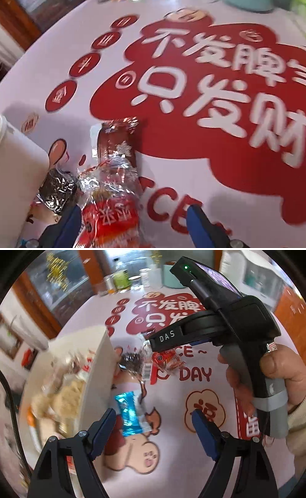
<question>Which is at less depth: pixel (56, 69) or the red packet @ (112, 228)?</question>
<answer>red packet @ (112, 228)</answer>
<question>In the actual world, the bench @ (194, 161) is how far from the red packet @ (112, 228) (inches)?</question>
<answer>3.7</answer>
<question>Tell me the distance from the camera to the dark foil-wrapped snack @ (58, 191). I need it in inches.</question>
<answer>6.4</answer>
